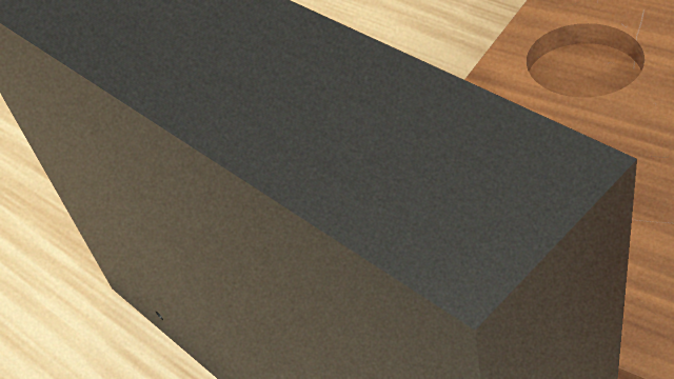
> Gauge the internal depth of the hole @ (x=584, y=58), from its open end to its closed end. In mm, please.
10 millimeters
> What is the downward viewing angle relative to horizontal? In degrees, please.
46°
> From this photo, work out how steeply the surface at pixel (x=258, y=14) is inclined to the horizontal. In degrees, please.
0°
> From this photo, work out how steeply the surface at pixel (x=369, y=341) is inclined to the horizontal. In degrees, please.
90°
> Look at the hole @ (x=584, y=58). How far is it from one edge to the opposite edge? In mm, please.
42 millimeters
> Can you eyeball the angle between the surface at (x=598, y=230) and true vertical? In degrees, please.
0°
